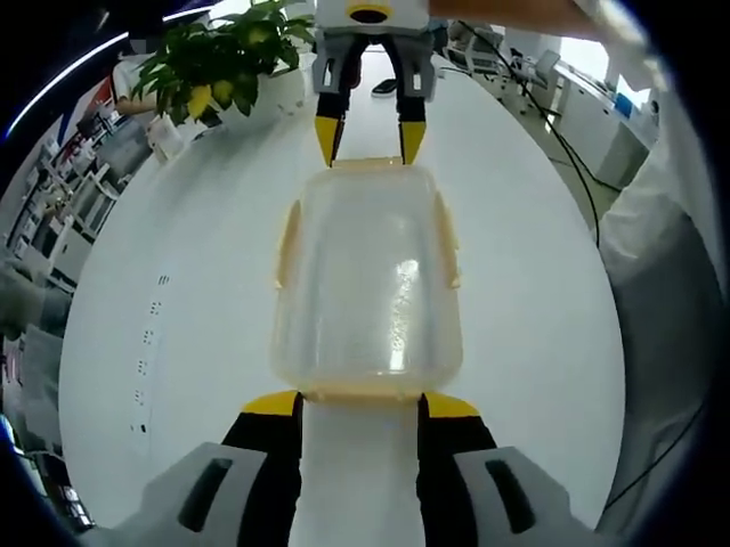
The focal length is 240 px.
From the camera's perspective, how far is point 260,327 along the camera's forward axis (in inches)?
8.41

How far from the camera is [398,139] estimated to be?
12.70 inches

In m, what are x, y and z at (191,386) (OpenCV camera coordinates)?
(-0.180, 0.110, 0.191)

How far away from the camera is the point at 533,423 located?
14.4cm

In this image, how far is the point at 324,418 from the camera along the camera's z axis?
172mm

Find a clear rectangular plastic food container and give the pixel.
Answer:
(367,279)

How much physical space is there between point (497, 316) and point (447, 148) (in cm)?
25.5

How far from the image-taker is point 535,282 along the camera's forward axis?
0.657 feet

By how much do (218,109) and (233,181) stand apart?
179 mm

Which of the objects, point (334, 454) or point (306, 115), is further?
point (306, 115)

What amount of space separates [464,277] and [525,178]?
208mm

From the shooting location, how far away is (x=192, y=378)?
0.195 meters

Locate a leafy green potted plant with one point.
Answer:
[222,63]

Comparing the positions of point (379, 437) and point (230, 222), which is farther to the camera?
point (230, 222)

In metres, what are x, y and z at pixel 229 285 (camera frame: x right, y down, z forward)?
(-0.145, 0.003, 0.239)

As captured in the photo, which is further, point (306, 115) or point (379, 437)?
point (306, 115)

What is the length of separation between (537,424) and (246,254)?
346mm

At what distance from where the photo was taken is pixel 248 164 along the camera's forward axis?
0.345 m

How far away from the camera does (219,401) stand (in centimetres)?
18.3

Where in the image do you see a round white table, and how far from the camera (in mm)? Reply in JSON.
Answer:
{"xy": [171, 296], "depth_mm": 245}
